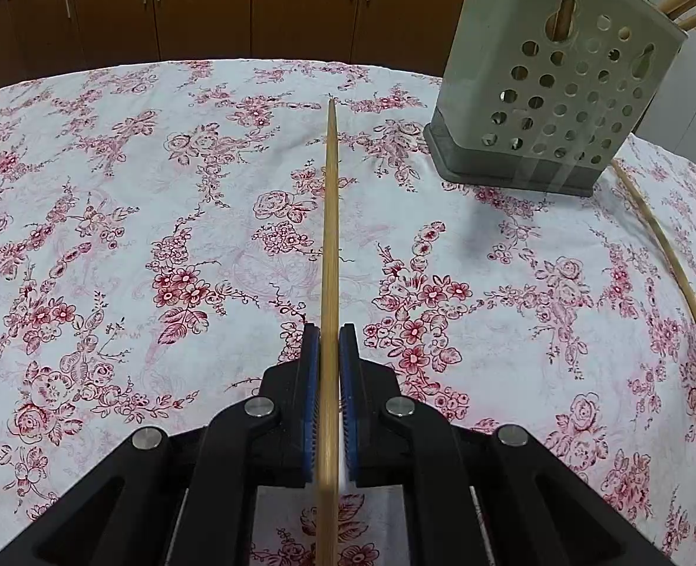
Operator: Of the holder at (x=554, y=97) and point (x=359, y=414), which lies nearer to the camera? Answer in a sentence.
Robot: The nearer one is point (x=359, y=414).
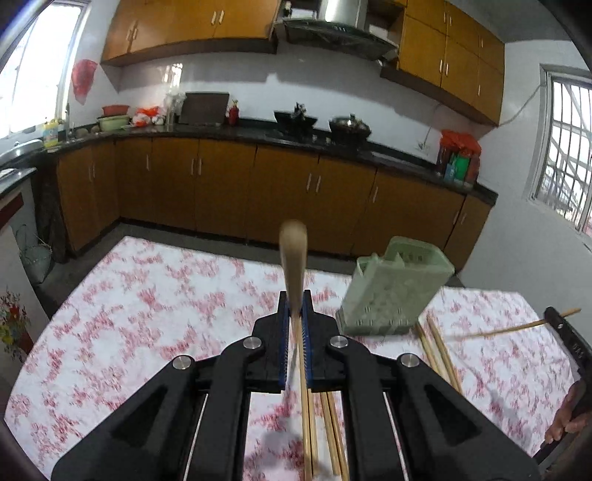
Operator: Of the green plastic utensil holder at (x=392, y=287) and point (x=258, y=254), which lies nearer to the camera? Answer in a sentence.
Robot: The nearer one is the green plastic utensil holder at (x=392, y=287).
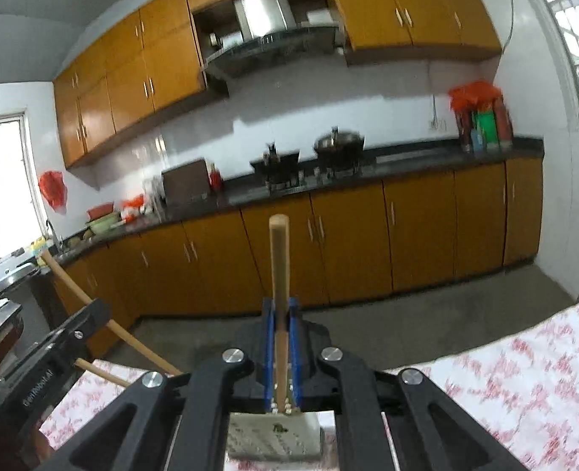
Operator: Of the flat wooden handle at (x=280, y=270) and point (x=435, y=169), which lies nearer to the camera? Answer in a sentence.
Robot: The nearer one is the flat wooden handle at (x=280, y=270).
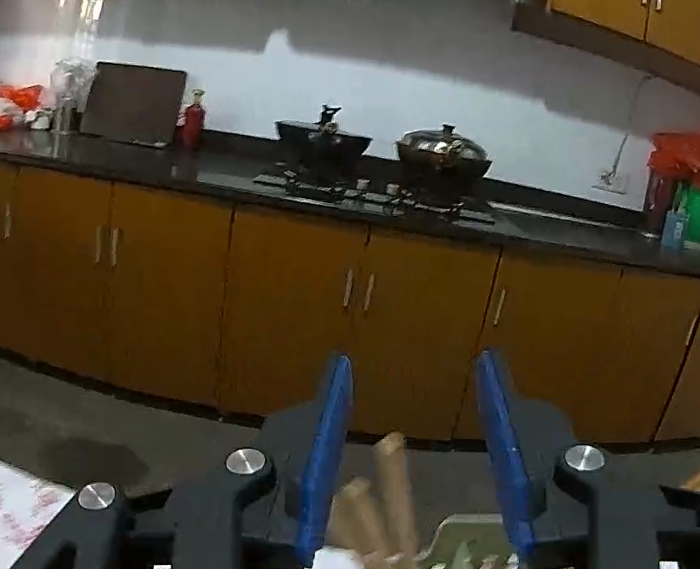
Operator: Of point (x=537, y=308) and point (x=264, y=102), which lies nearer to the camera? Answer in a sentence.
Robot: The nearer one is point (x=537, y=308).
